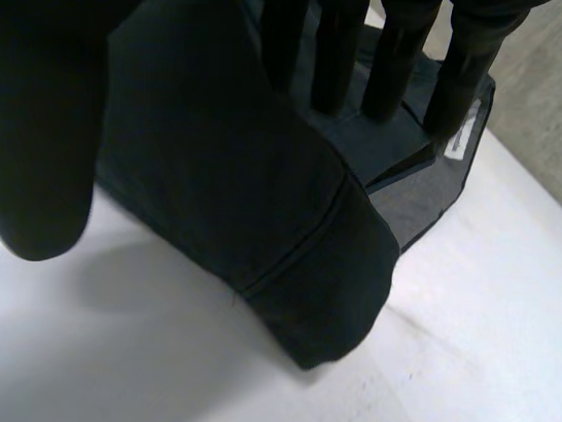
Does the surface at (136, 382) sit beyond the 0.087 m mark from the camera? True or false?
True
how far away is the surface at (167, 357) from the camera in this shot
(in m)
0.138 m from the camera.
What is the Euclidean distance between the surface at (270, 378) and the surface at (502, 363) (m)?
Around 0.159 m, point to point.
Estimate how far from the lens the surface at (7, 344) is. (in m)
The camera is 0.119 m from the surface at (7, 344).
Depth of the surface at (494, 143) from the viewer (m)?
Around 0.607 m.
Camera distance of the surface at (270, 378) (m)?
0.152 m, roughly.
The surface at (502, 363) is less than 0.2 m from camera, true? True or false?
False
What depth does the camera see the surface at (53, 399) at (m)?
I'd say 0.115 m.
